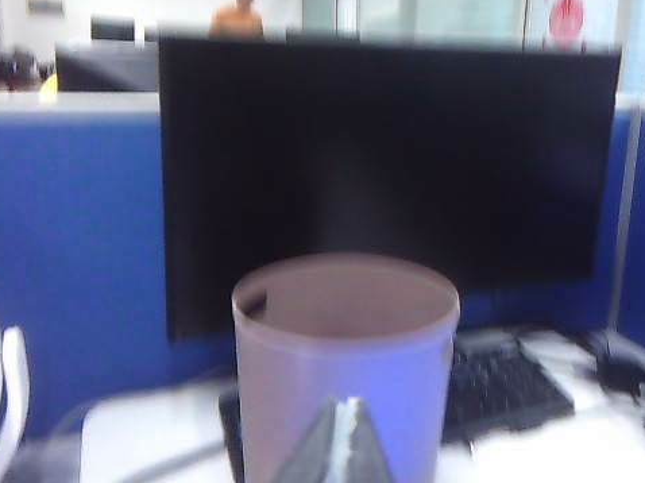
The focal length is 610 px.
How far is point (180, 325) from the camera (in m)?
0.704
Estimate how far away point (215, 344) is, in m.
0.879
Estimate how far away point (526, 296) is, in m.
1.108
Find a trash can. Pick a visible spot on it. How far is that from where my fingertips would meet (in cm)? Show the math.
Where the fingertips would meet: at (344, 406), depth: about 9.5 cm
Trash can: at (347, 362), depth: about 45.9 cm
Forward = object depth - fingertip depth = 45.9 - 9.5 = 36.4 cm
Right of the fingertips: about -3.3 cm
Down from the fingertips: about 11.3 cm
Straight-line distance = sqrt(forward^2 + right^2 + down^2) = sqrt(36.4^2 + (-3.3)^2 + 11.3^2) = 38.3 cm
